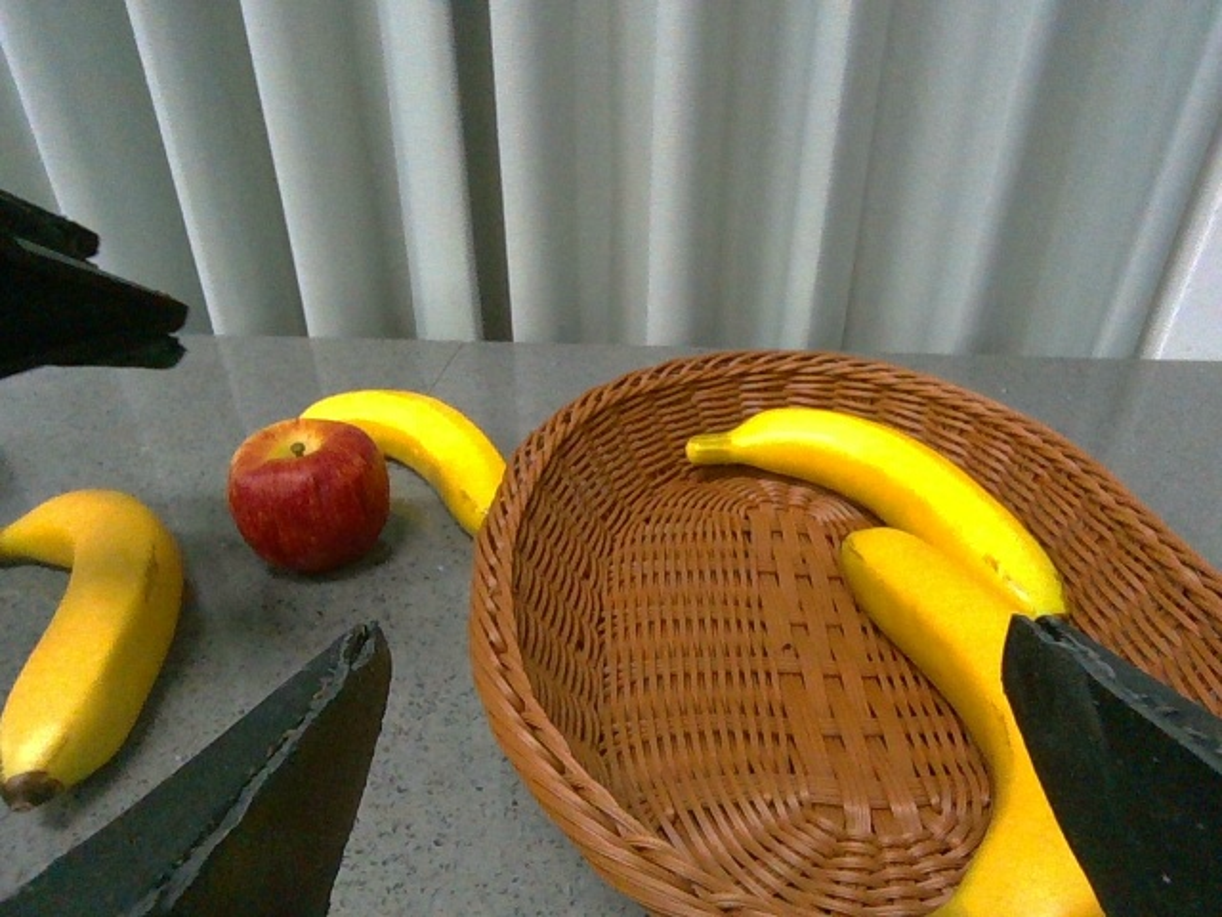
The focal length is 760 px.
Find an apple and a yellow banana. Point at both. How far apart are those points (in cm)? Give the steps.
Apple: pixel (308, 478), depth ≈ 34.3 cm
Yellow banana: pixel (884, 469), depth ≈ 36.7 cm
Difference across the image ≈ 27.0 cm
Depth difference = 36.7 - 34.3 = 2.4 cm
Straight-line distance = sqrt(difference across the image^2 + depth difference^2) = sqrt(27.0^2 + 2.4^2) = 27.1 cm
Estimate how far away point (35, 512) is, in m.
0.365
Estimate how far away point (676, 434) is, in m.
0.420
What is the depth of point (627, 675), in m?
0.297
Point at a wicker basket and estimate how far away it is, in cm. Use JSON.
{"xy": [697, 705], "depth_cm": 28.5}
